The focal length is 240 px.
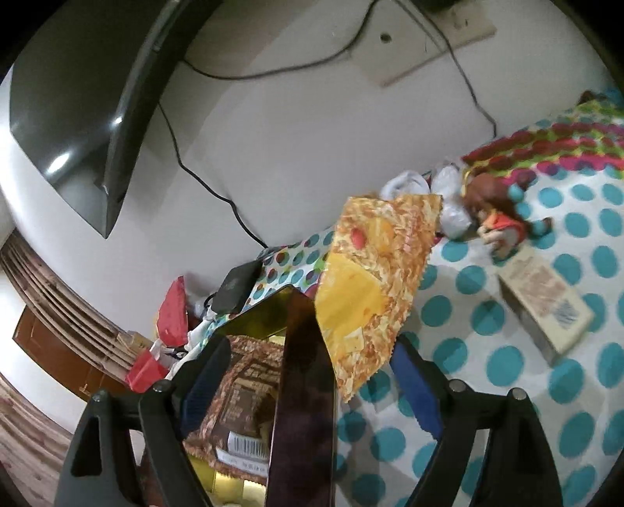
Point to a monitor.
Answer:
(78, 117)

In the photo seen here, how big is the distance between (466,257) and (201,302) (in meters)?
0.576

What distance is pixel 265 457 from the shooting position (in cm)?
12.6

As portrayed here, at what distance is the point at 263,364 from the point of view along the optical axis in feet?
0.599

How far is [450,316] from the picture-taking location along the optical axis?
0.140 m

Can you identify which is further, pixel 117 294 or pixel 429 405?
pixel 117 294

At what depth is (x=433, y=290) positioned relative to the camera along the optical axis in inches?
6.42

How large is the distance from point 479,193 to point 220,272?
52.1 cm

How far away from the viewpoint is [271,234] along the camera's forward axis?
1.326 ft

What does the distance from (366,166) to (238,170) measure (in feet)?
0.592

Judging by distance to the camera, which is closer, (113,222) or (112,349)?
(113,222)

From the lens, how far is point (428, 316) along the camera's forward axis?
0.505ft

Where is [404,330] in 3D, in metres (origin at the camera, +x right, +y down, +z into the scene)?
(0.071, 0.046, 0.162)

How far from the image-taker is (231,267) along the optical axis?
507 millimetres

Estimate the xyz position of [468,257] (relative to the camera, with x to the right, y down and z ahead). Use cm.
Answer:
(12.3, -0.9, 15.3)

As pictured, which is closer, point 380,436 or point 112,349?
point 380,436

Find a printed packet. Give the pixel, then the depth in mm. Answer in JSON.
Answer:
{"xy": [238, 406], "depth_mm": 145}

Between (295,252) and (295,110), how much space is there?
0.693ft

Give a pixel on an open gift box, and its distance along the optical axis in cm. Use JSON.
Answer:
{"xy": [304, 410], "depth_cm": 14.0}

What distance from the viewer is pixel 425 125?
8.29 inches
